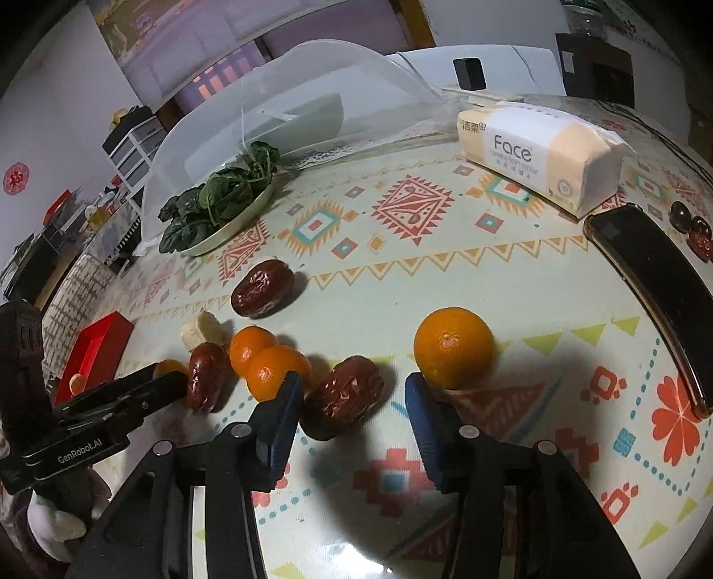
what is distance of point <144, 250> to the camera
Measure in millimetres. about 475 millimetres
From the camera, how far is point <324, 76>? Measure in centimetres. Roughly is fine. about 30 centimetres
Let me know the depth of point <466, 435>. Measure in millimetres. about 73 millimetres
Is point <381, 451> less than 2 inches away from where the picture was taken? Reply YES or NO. NO
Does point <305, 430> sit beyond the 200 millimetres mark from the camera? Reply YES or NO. NO
